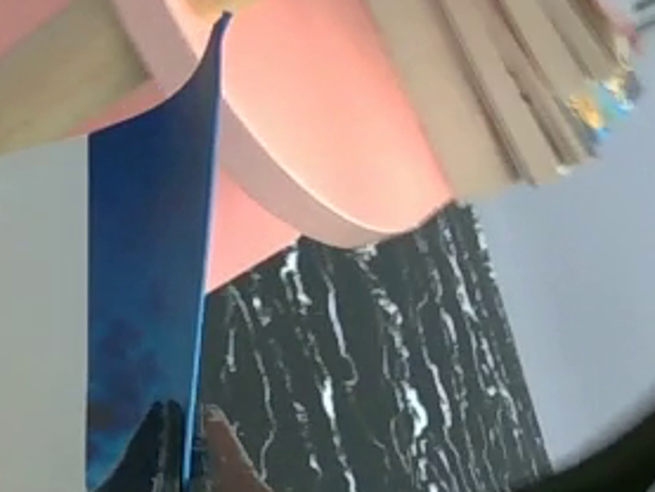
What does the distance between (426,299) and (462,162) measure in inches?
18.28

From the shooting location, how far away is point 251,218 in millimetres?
551

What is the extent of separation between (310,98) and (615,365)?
0.717 m

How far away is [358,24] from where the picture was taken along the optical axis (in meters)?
0.328

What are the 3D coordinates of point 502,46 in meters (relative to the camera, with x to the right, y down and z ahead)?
(0.057, -0.066, 0.323)

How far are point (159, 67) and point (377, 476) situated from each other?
0.446m

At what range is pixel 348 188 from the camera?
276mm

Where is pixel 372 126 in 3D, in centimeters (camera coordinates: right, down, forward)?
(1.4, -3.8, 30.7)

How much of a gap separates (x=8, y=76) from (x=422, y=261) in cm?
59.7

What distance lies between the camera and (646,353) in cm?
90.3

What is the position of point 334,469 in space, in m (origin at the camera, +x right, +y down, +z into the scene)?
(0.004, 0.142, 0.584)

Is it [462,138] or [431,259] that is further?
[431,259]

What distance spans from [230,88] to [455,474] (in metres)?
0.552

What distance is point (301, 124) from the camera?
264mm

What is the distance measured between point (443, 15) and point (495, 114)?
0.126 ft

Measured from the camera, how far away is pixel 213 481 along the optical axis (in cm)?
10.4

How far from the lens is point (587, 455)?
12.77 inches

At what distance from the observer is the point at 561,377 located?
36.91 inches

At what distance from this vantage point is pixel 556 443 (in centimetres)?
93.2
